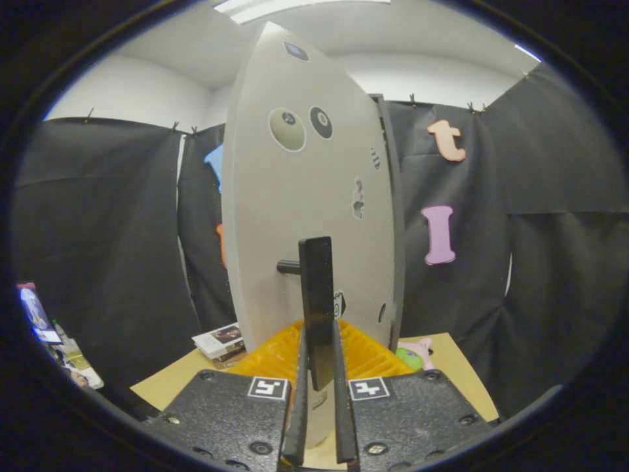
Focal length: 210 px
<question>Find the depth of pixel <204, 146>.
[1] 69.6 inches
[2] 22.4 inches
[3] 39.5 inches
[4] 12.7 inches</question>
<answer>3</answer>
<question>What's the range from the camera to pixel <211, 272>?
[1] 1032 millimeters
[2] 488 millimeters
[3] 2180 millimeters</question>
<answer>1</answer>
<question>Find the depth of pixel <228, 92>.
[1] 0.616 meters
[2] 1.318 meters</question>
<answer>2</answer>
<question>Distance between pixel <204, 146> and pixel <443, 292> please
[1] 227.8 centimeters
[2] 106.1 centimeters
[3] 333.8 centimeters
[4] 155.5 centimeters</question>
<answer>4</answer>
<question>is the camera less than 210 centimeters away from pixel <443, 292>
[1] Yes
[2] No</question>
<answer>1</answer>
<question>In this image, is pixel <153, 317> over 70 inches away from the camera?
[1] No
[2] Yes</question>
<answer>1</answer>
